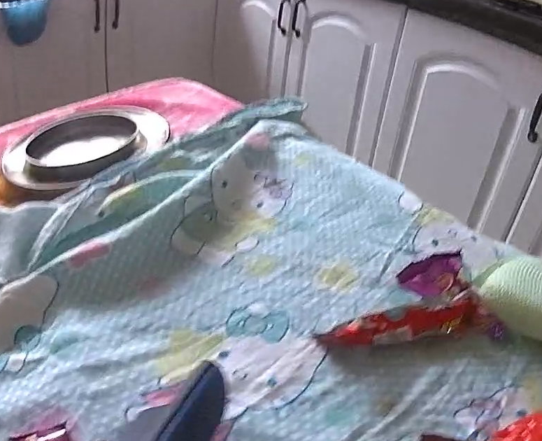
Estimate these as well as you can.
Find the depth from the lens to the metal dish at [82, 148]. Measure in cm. It's 45.7 centimetres away.
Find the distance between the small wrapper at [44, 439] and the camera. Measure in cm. Around 16.8 centimetres.
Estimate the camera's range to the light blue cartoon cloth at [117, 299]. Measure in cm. Roughly 27.9 centimetres.
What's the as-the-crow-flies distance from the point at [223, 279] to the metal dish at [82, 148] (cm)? About 27.0 centimetres, straight-line.
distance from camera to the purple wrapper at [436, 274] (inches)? Around 11.1 inches.
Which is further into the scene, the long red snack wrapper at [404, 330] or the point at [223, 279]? Farther: the point at [223, 279]
